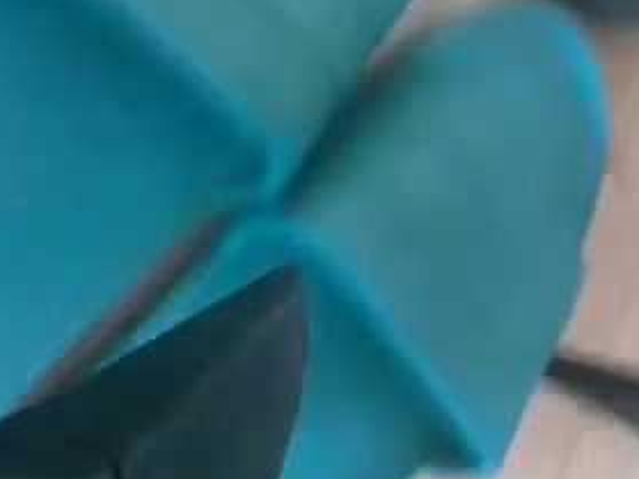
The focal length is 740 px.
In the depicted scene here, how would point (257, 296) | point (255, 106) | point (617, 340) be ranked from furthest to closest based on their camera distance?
1. point (617, 340)
2. point (255, 106)
3. point (257, 296)

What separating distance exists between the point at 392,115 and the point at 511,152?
0.123 feet

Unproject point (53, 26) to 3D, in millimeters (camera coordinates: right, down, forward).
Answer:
(-69, -57, 210)

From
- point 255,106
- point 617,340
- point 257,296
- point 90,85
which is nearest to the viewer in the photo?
point 257,296

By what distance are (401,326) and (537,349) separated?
0.048 metres

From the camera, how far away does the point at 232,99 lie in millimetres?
181

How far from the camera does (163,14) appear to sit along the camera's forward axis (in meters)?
0.173

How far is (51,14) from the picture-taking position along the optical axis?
21.0 centimetres

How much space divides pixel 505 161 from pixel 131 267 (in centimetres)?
11.0

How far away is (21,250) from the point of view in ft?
0.705

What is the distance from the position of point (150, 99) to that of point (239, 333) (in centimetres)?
14.8

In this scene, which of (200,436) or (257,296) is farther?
(257,296)

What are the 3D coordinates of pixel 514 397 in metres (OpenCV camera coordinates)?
(0.055, 0.045, 0.206)

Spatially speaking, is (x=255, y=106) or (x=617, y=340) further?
(x=617, y=340)

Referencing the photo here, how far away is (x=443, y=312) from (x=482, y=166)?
1.69 inches

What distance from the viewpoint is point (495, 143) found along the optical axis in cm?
20.8

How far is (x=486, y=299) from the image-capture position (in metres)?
0.203

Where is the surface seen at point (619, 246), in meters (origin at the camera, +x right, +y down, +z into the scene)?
(0.127, 0.004, 0.300)

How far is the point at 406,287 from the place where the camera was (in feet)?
0.625

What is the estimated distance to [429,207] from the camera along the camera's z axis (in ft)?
0.645

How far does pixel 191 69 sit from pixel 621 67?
199 millimetres

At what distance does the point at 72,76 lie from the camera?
21.3 cm
